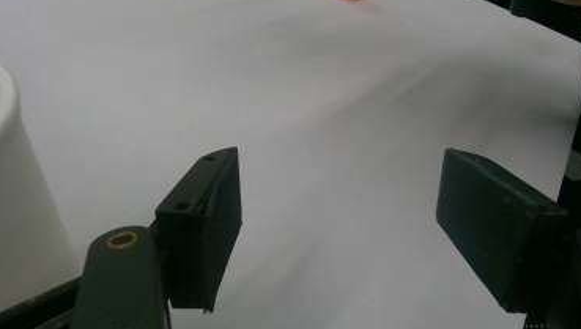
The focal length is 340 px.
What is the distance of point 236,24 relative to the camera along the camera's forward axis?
30.9 centimetres

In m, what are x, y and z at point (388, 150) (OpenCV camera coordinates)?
(0.067, -0.010, 0.232)

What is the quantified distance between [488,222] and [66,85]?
237mm

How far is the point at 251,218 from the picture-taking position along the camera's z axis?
0.17 meters

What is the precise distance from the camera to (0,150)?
0.06 meters

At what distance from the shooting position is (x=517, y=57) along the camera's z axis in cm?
38.1

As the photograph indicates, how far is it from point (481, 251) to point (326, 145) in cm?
14.6

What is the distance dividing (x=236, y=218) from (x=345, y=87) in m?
0.20

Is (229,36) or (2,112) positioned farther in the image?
(229,36)

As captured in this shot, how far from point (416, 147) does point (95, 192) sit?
20.0cm

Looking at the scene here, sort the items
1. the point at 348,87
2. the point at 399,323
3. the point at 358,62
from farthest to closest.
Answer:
the point at 358,62 → the point at 348,87 → the point at 399,323

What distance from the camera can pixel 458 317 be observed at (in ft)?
0.52

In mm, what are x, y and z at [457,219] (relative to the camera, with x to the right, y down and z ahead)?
(48, 16, 95)

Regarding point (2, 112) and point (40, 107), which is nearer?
point (2, 112)

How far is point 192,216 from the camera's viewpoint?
0.07 m

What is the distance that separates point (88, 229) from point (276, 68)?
0.18 m

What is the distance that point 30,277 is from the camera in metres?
0.09

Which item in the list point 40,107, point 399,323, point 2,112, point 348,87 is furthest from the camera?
point 348,87

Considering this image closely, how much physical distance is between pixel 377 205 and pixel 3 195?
16.7 centimetres

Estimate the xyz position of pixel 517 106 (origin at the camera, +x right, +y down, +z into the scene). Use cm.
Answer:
(21.1, -5.4, 30.8)

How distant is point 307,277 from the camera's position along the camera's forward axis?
6.24 inches

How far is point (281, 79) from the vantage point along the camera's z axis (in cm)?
26.4
